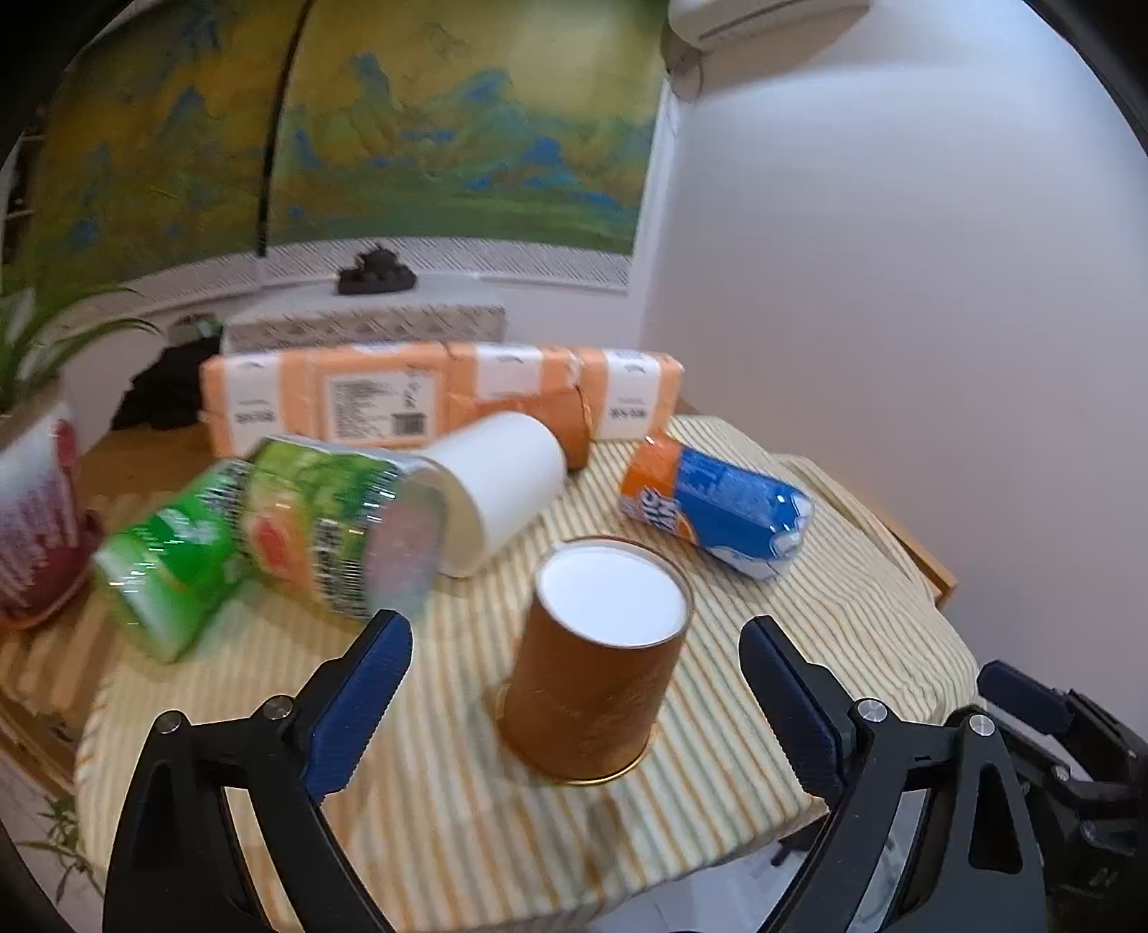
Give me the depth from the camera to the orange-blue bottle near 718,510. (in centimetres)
Depth: 26.7 centimetres.
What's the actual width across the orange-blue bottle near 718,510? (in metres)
0.059 metres or so.
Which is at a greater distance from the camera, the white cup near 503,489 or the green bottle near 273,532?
The white cup sits farther back.
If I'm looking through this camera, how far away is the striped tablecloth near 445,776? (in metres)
Roughly 0.146 metres from the viewpoint.
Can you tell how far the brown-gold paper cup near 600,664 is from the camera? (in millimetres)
The camera is 123 millimetres from the brown-gold paper cup near 600,664.
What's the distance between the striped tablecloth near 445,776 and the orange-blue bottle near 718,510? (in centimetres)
roughly 21.3 centimetres
